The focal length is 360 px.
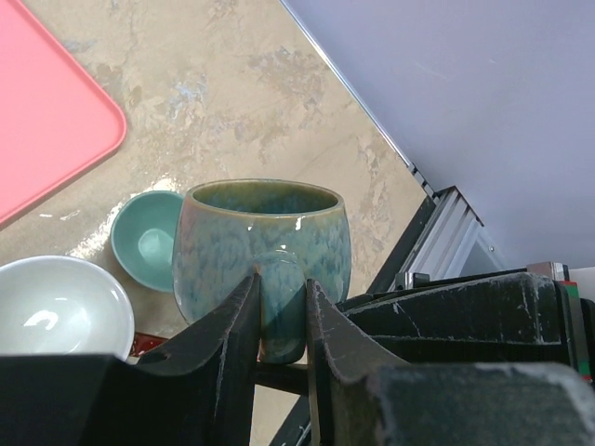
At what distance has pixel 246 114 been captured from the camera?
460 millimetres

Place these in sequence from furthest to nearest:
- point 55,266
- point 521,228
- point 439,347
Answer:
point 521,228, point 55,266, point 439,347

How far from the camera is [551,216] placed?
0.573m

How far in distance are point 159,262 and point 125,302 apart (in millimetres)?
92

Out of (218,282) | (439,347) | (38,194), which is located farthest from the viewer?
(38,194)

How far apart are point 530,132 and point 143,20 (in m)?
0.522

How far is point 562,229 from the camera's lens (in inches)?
22.72

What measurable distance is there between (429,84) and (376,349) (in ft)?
1.800

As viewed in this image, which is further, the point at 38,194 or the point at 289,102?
the point at 289,102

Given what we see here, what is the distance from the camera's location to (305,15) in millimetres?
577

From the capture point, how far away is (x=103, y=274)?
0.273 m

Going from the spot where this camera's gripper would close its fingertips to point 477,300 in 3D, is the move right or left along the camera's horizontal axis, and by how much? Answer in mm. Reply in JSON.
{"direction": "right", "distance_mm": 67}

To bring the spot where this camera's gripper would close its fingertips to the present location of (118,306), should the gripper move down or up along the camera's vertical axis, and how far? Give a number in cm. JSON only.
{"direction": "down", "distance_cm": 4.0}

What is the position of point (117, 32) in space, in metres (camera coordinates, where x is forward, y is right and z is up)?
(0.394, -0.205, 0.212)

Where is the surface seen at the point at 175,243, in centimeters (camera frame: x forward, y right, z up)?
(19.3, -6.8, -1.0)

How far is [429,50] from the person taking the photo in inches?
20.00

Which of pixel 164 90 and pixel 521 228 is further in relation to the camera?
pixel 521 228

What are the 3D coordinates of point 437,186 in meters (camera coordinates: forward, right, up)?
(0.660, 0.244, 0.072)

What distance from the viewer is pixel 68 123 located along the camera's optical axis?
0.349 meters

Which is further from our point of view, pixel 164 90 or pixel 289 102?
pixel 289 102

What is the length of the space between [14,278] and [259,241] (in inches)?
8.31

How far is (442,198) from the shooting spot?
64.9 cm

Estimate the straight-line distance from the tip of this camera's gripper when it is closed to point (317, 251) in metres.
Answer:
0.031

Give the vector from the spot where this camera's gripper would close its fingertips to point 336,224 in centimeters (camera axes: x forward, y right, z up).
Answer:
(3.7, 2.5, 2.5)

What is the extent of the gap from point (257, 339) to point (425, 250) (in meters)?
0.500

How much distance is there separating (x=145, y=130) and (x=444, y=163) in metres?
0.474

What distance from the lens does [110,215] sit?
1.167 ft
